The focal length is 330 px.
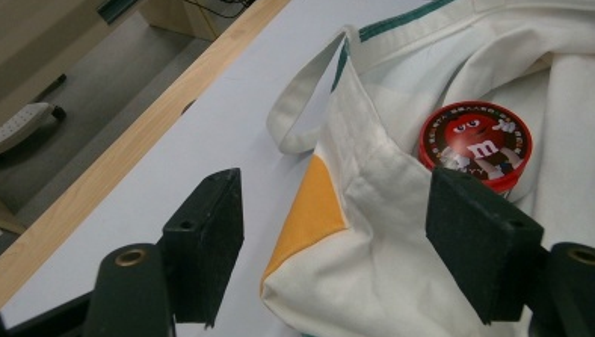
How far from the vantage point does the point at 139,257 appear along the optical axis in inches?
2.65

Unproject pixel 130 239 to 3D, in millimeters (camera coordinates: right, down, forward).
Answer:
(-167, 71, 328)

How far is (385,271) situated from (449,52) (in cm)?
19.4

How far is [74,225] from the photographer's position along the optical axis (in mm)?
384

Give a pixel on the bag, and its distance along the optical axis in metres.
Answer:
(373, 278), 0.193 metres

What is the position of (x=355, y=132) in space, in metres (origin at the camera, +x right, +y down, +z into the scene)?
(0.030, -0.019, 0.171)

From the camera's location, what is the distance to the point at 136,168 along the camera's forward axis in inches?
15.02

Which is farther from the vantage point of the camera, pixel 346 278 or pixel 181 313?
pixel 346 278

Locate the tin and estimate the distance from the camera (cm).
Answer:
(476, 142), 19.8 cm

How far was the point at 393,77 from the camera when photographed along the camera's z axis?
28.5 centimetres

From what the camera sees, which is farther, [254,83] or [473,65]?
[254,83]

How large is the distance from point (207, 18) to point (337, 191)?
1.555 meters

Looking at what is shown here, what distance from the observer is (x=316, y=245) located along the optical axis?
190mm

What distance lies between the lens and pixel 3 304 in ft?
1.141

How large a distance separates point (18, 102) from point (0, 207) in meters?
0.481

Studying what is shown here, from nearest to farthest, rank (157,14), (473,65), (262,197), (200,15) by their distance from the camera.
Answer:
(473,65) < (262,197) < (200,15) < (157,14)

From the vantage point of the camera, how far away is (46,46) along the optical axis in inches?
44.68

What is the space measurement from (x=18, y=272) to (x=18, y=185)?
1385 mm

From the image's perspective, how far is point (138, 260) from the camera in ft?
0.216
